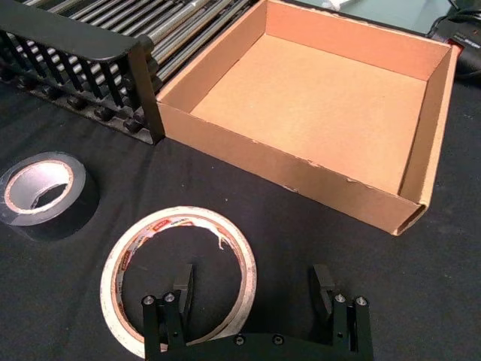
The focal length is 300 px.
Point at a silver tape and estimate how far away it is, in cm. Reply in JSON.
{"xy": [79, 204], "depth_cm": 19.1}
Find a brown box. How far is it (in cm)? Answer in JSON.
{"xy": [285, 169], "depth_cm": 20.9}
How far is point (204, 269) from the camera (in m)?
0.187
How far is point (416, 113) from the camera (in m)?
0.276
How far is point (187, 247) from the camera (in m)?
0.196
